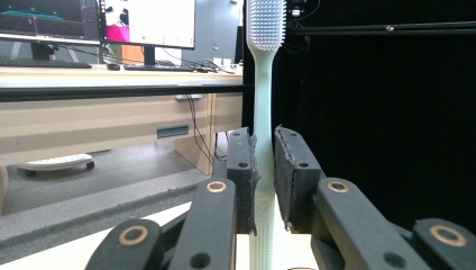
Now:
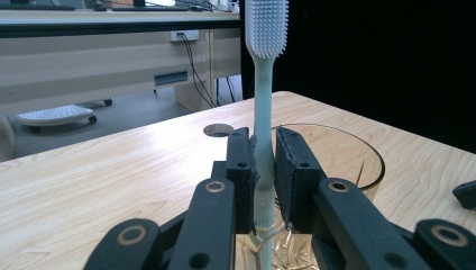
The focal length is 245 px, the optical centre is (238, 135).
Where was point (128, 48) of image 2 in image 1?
[135, 104]
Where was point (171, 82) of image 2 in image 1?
[172, 135]
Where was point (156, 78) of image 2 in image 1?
[158, 131]
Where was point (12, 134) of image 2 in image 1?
[7, 177]
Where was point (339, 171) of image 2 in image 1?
out of view
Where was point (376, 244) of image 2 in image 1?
on the gripper
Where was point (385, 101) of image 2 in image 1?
[376, 170]
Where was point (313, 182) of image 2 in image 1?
on the gripper
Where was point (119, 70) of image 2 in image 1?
[124, 123]
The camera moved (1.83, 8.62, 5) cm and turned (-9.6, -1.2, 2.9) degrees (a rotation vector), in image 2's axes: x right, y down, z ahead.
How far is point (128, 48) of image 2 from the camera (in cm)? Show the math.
In image 1: (135, 104)
Lens distortion: small
With the camera's turn undone = (135, 104) rotated by (9.6, 1.2, -2.9) degrees = (135, 67)
Parallax in y = 67 − 48 = 19 px
Pixels from centre = 67 − 135 = -68 px
Depth = (focal length × move down − pixels from centre × move ahead) ÷ parallax = (245 × 8.62 − (-68) × 5) ÷ 19 = (2111.9 − (-340)) ÷ 19 = 2451.9 ÷ 19 = 129.0 cm
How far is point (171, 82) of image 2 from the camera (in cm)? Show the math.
In image 1: (172, 135)
Lens distortion: small
With the camera's turn undone = (172, 135) rotated by (9.6, 1.2, -2.9) degrees = (176, 97)
Parallax in y = 97 − 82 = 15 px
Pixels from centre = 97 − 135 = -38 px
Depth = (focal length × move down − pixels from centre × move ahead) ÷ parallax = (245 × 8.62 − (-38) × 5) ÷ 15 = (2111.9 − (-190)) ÷ 15 = 2301.9 ÷ 15 = 153.5 cm
